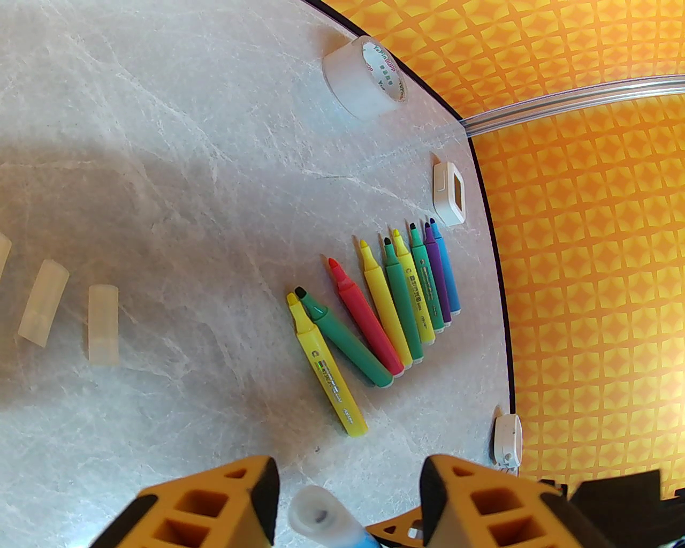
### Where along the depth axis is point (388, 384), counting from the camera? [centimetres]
29.1 cm

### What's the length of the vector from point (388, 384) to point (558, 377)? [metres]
0.581 m

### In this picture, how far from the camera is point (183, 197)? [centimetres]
18.4 cm

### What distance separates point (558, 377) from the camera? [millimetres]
659 mm

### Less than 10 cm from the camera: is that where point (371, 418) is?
no

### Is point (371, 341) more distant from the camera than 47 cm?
no

